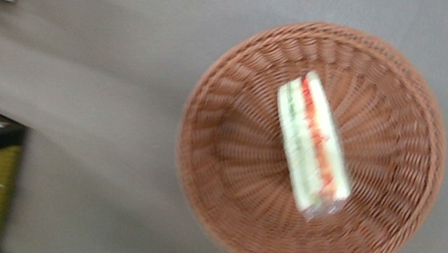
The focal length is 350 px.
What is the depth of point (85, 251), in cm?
50.7
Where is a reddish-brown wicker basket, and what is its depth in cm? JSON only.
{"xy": [234, 171], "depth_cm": 44.1}
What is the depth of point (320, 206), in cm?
31.5
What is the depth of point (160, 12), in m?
0.411
